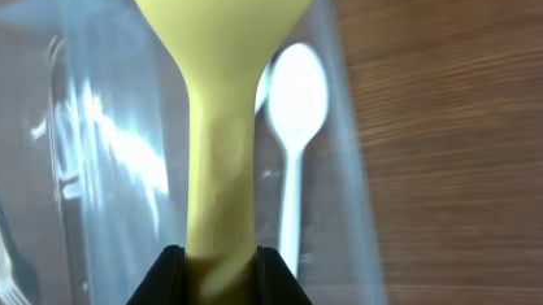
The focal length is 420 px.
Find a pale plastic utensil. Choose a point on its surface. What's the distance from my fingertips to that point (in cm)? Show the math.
Where the fingertips would meet: pixel (218, 266), depth: about 9.5 cm
Pale plastic utensil: pixel (296, 107), depth: about 27.3 cm
Ahead = object depth - fingertip depth = 27.3 - 9.5 = 17.8 cm
Right of the fingertips: about 5.0 cm
Down from the fingertips: about -3.8 cm
Straight-line distance = sqrt(ahead^2 + right^2 + down^2) = sqrt(17.8^2 + 5.0^2 + (-3.8)^2) = 18.9 cm
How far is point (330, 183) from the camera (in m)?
0.268
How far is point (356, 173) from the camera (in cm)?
26.2
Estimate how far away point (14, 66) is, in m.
0.390
